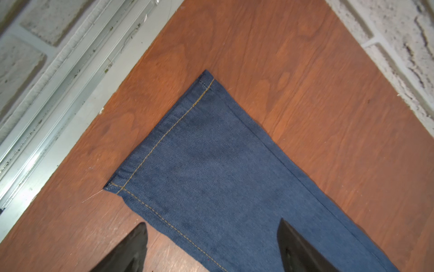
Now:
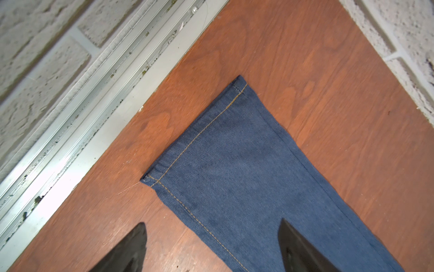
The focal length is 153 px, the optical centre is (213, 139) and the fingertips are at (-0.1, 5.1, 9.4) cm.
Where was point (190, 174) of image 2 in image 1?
[158, 178]
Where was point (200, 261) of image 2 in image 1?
[176, 264]
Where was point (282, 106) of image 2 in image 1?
[256, 100]
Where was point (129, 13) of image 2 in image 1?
[86, 6]
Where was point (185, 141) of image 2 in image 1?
[149, 144]
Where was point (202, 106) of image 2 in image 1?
[169, 104]
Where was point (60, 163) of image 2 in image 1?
[19, 173]
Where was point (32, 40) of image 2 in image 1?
out of view
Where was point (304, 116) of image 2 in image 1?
[279, 109]
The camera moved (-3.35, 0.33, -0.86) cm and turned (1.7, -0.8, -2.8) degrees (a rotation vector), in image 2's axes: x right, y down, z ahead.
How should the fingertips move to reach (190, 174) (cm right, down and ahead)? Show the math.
In image 1: (158, 178)
Lens distortion: small
With the camera's turn undone = (158, 178) rotated by (-1.7, 0.8, 2.8) degrees = (158, 180)
Shift in x = 158 − 190 = -32 px
Pixels from centre = 158 − 213 = -55 px
Depth = (focal length × move right − pixels from centre × move ahead) ÷ shift = (153 × (-3.35) − (-55) × (-0.86)) ÷ (-32) = (-512.55 − 47.3) ÷ (-32) = -559.85 ÷ (-32) = 17.5 cm
Right of the camera ≈ -2.7 cm
Down from the camera ≈ 3.7 cm
From the fingertips = (right, down, depth) − fingertips = (-2.7, 3.7, 17.5) − (-0.1, 5.1, 9.4) = (-2.6, -1.4, 8.1) cm
Would closing now pinch that exact spot? no
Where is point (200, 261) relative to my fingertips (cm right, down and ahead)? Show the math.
In image 1: (176, 264)
Lens distortion: small
With the camera's turn undone = (176, 264) rotated by (-1.7, 0.8, 2.8) degrees = (171, 269)
Shift in x = 171 − 200 = -29 px
Pixels from centre = 171 − 213 = -42 px
Depth = (focal length × move right − pixels from centre × move ahead) ÷ shift = (153 × (-3.35) − (-42) × (-0.86)) ÷ (-29) = (-512.55 − 36.12) ÷ (-29) = -548.67 ÷ (-29) = 18.9 cm
Right of the camera ≈ -1.7 cm
Down from the camera ≈ 14.1 cm
From the fingertips = (right, down, depth) − fingertips = (-1.7, 14.1, 18.9) − (-0.1, 5.1, 9.4) = (-1.6, 9.0, 9.5) cm
Would closing now pinch that exact spot? no
